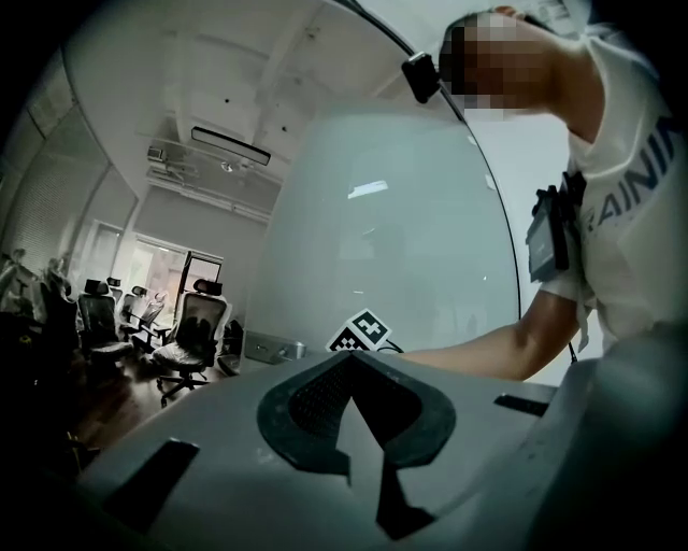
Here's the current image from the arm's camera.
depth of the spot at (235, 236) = 289.6 centimetres
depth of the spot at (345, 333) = 24.5 centimetres
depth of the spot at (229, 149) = 148.5 centimetres
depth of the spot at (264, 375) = 7.3 centimetres
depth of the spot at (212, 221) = 264.9 centimetres
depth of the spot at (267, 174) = 283.5 centimetres
